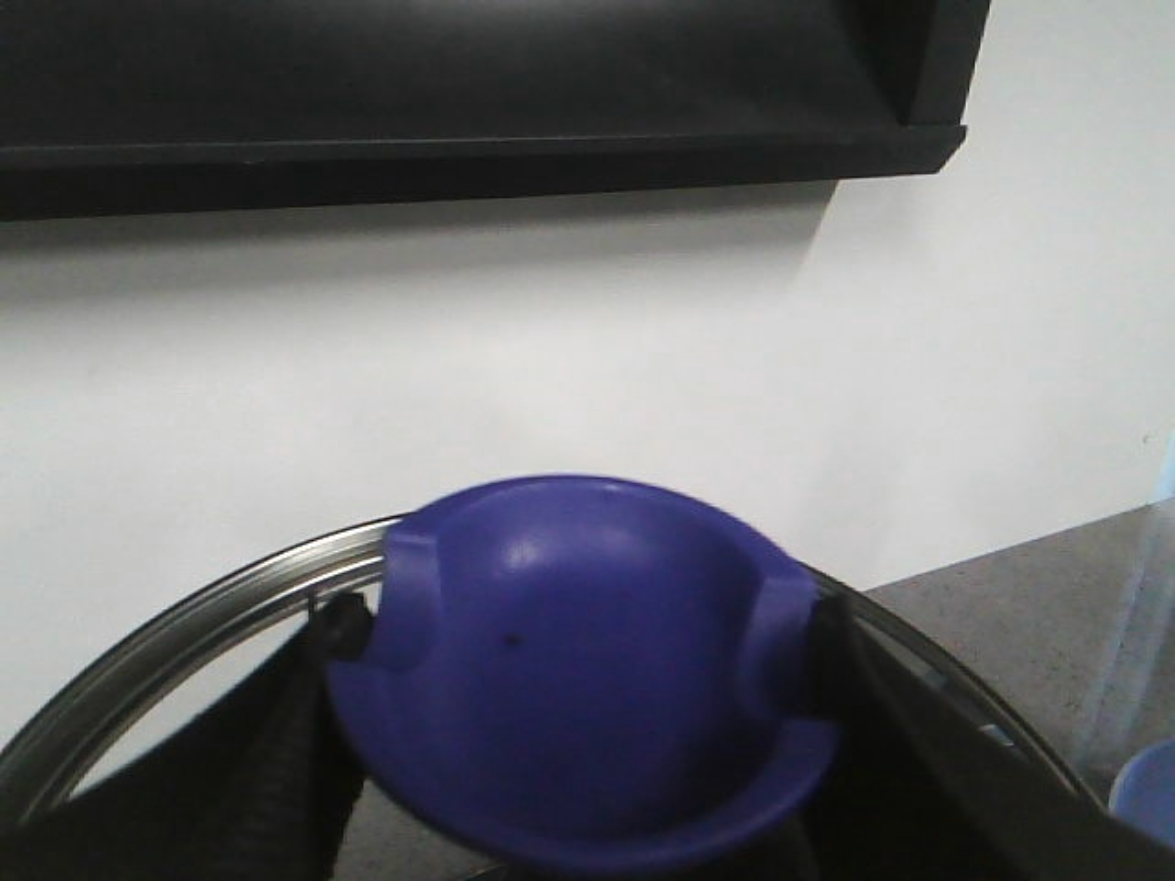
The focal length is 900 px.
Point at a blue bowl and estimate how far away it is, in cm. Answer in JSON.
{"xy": [573, 687], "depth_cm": 10.9}
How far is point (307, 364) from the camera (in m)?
0.39
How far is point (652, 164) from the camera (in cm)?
36.0
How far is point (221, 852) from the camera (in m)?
0.08
